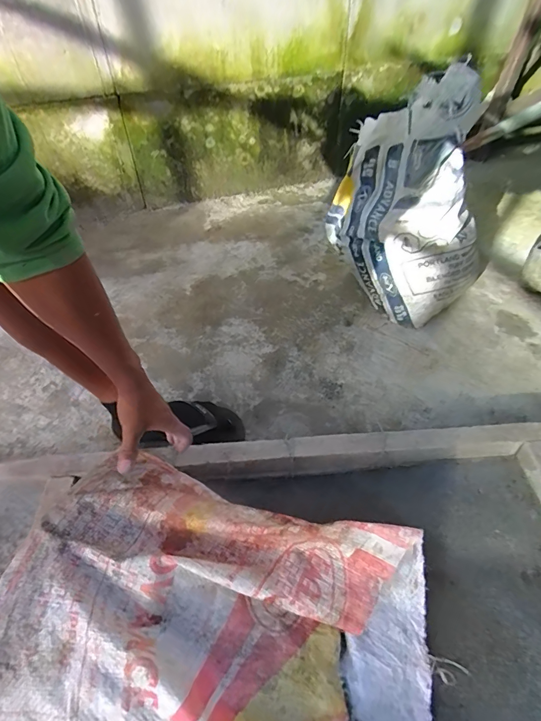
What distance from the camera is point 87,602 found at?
41.6cm

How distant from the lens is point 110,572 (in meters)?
0.44

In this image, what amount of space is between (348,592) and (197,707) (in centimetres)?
19.9

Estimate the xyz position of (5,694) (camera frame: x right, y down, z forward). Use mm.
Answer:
(-265, 335, 388)

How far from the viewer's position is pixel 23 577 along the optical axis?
439 millimetres

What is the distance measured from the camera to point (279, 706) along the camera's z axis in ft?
1.41

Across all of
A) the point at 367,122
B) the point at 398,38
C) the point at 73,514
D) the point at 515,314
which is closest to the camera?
the point at 73,514

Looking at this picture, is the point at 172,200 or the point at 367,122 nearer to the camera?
the point at 367,122

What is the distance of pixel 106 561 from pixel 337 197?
2.938 feet

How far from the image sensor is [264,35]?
1119mm

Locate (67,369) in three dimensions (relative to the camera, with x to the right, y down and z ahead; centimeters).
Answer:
(-31.1, 1.4, 59.2)

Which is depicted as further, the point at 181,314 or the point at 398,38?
the point at 398,38

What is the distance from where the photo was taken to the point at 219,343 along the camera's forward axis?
0.95 m

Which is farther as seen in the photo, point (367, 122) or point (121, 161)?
point (121, 161)

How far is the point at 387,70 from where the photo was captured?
1360 mm

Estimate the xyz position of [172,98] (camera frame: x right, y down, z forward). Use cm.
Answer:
(-29.6, -79.6, 117.8)

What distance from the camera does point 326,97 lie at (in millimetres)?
1282

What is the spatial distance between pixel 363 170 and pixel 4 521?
3.294 ft

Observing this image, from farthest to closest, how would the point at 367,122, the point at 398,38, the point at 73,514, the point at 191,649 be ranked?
the point at 398,38 > the point at 367,122 > the point at 73,514 > the point at 191,649

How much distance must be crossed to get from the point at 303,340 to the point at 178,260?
0.51 metres

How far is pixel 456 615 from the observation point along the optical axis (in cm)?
55.0

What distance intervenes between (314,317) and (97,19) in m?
0.95

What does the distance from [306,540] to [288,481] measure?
0.22m
